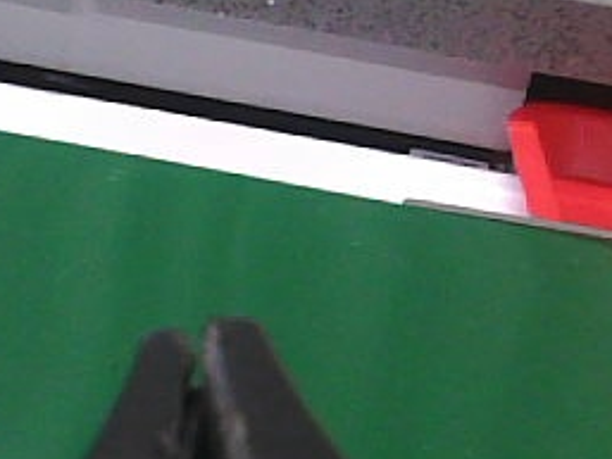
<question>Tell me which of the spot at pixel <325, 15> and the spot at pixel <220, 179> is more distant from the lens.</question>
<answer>That's the spot at pixel <325, 15>.</answer>
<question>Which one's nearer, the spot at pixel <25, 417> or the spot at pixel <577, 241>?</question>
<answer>The spot at pixel <25, 417>.</answer>
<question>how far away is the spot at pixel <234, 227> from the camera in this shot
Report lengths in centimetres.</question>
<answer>About 36.0 centimeters from the camera.</answer>
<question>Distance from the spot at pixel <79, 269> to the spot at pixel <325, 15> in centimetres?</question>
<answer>Roughly 24.3 centimeters.</answer>
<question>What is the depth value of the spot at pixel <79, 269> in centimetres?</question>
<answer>About 32.7 centimeters from the camera.</answer>
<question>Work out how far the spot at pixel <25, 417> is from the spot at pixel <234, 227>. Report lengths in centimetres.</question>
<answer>10.6 centimeters</answer>
